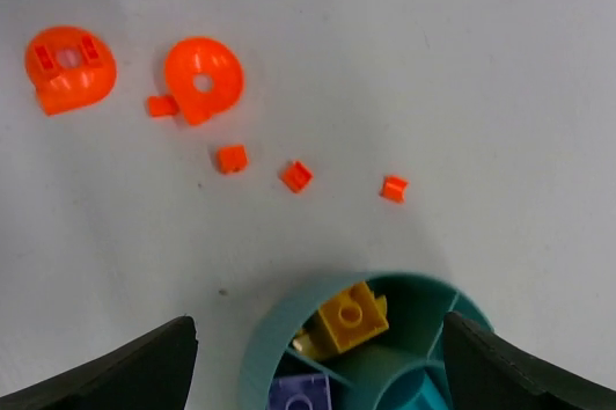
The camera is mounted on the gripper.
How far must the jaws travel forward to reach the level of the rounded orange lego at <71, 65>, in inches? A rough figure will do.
7in
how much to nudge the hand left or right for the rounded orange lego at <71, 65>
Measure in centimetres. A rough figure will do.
14cm left
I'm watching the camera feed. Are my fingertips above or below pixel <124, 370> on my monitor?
above
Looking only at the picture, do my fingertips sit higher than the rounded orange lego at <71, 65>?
no
